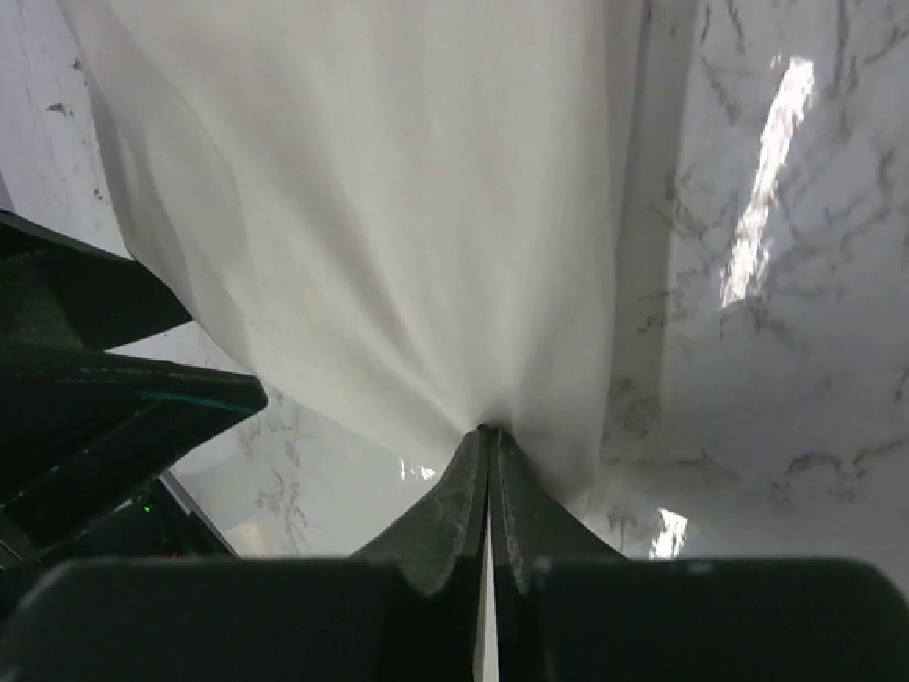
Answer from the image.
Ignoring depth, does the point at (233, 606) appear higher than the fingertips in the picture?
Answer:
no
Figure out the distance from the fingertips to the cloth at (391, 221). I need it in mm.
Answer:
approximately 60 mm
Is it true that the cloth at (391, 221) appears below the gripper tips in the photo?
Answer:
no
